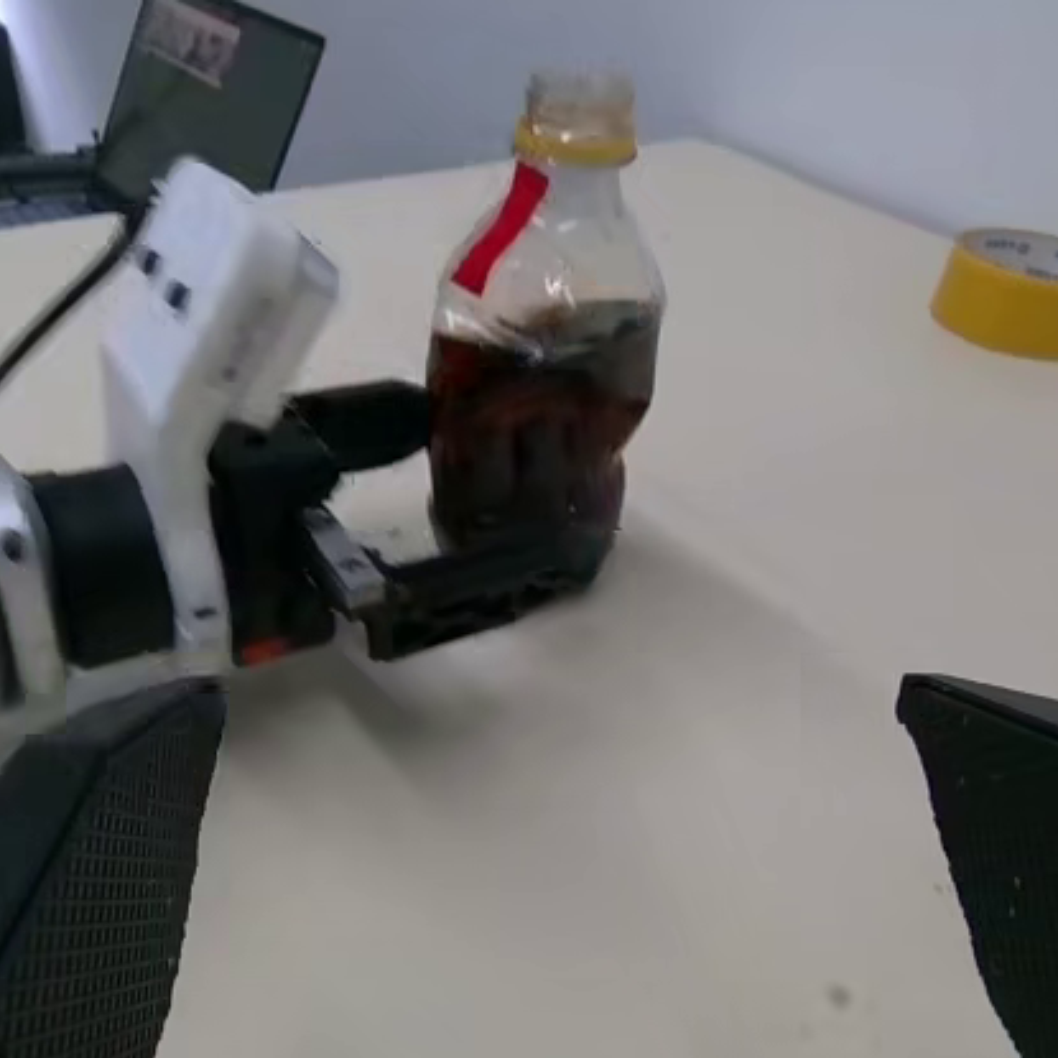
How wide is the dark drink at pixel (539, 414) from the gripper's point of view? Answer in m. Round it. 0.06 m.
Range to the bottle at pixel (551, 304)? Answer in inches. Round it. 10 in.
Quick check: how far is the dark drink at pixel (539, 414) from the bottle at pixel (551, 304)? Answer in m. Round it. 0.03 m.
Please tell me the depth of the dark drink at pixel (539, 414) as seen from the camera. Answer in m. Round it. 0.26 m.
